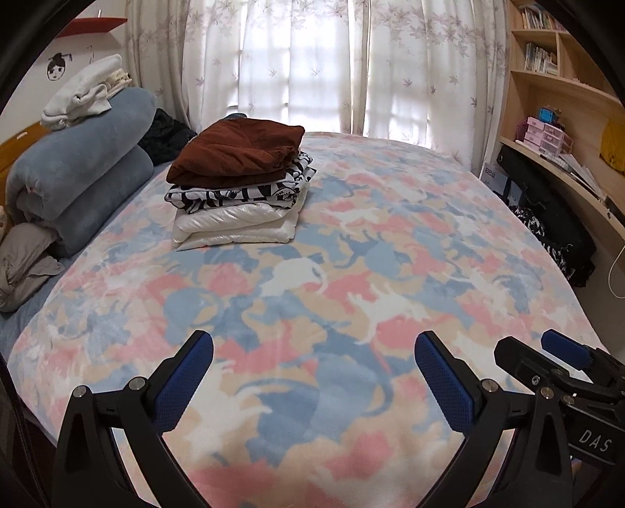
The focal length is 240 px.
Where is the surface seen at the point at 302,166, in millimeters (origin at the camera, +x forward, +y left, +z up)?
(518, 19, 227)

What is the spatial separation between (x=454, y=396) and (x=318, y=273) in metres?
0.37

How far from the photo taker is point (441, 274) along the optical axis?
0.45 m

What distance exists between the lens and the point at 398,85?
3.334 ft

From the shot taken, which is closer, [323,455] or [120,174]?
[323,455]

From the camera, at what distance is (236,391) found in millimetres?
262

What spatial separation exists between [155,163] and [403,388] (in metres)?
1.32

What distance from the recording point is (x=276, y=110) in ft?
3.93

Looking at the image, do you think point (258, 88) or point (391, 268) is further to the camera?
point (258, 88)

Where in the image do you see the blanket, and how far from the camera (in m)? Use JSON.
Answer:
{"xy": [351, 254], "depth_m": 0.479}

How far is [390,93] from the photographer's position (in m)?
1.06

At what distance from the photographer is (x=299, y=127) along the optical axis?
48.2cm

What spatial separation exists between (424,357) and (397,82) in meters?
1.48

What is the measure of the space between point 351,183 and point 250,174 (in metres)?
0.41

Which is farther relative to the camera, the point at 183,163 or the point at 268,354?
the point at 183,163

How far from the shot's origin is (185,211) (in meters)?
0.47

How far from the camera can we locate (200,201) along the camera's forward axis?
1.515ft

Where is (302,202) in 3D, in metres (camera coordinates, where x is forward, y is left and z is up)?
(0.574, 0.022, 0.155)
